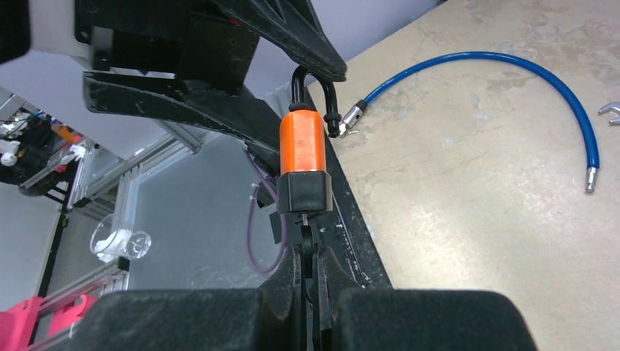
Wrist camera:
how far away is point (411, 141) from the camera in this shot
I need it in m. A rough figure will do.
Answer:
Point (411, 141) is at a depth of 0.56 meters.
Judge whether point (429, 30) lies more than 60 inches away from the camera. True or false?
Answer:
false
